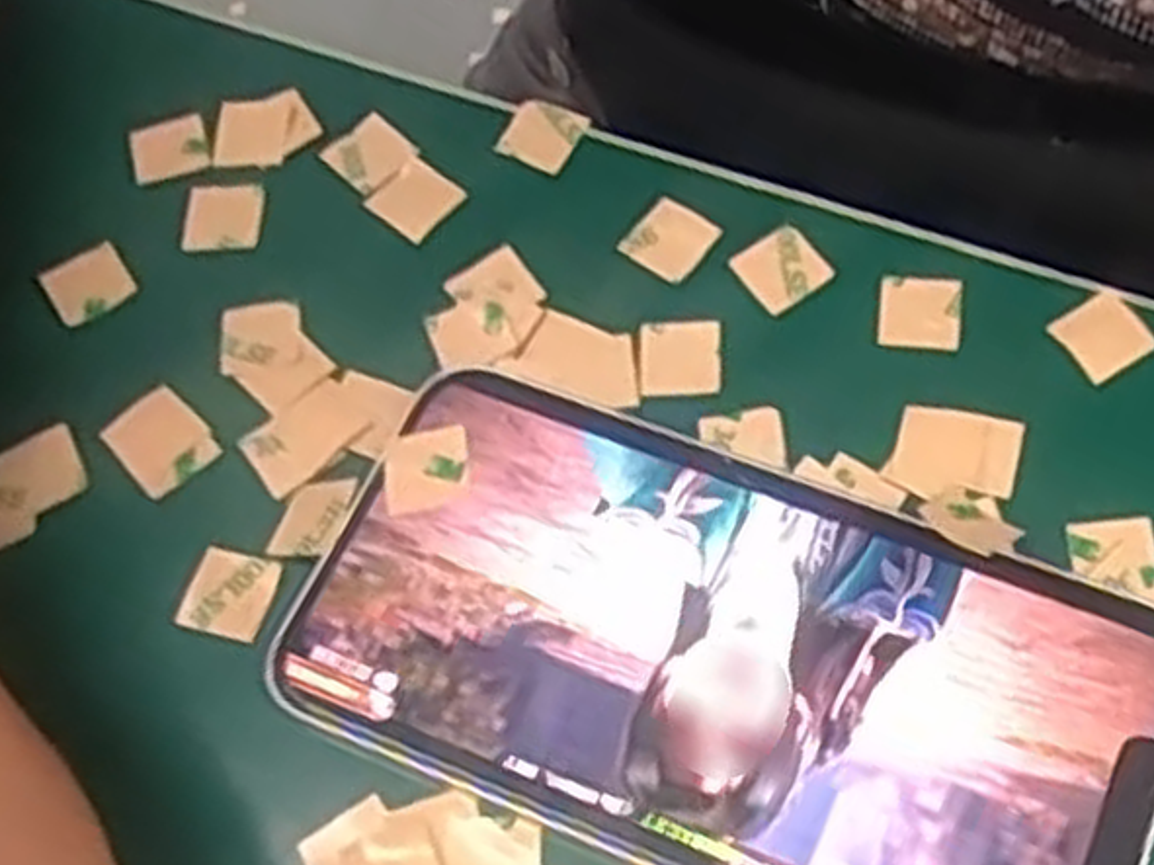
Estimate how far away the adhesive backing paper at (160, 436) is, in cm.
27.2
